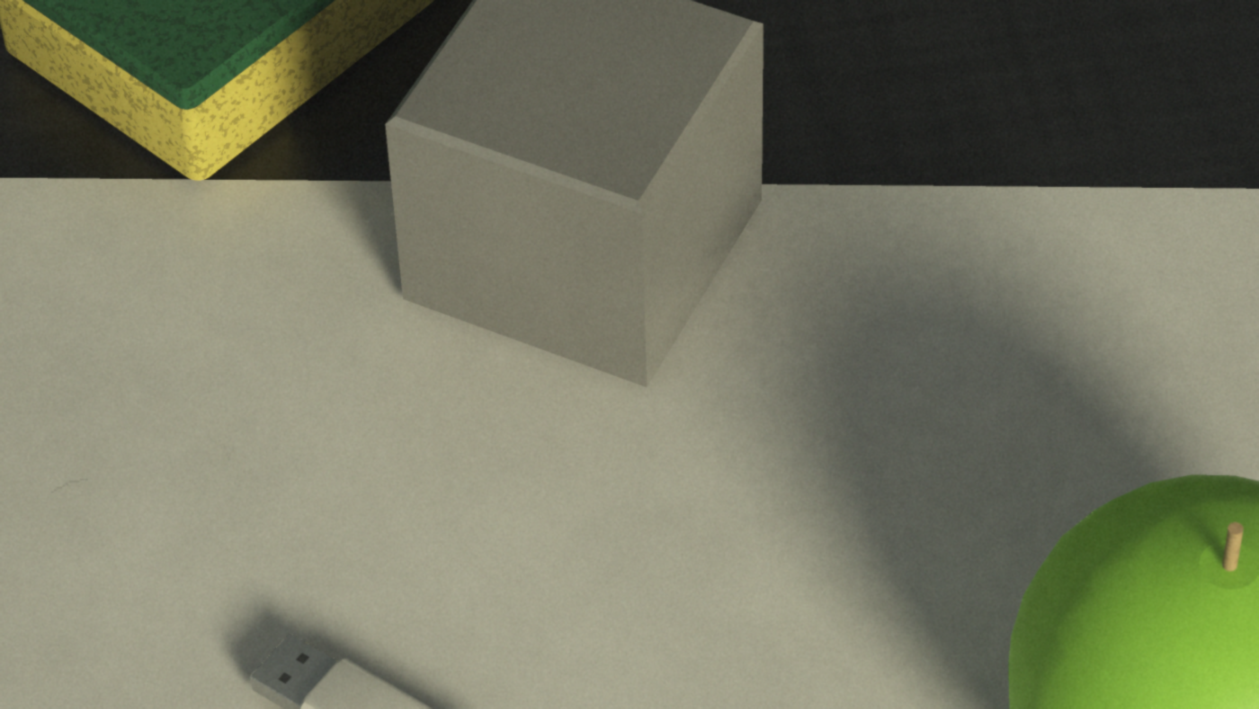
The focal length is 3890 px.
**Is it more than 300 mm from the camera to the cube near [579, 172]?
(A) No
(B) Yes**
(B) Yes

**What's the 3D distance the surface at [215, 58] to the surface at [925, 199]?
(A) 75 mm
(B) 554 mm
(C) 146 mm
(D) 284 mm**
(C) 146 mm

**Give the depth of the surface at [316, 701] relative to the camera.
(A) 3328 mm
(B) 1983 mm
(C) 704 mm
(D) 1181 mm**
(C) 704 mm

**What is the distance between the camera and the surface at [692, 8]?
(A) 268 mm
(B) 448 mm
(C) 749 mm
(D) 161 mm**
(C) 749 mm

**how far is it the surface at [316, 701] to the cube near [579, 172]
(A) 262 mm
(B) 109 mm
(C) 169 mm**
(B) 109 mm

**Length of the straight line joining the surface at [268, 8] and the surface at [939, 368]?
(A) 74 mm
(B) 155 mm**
(B) 155 mm

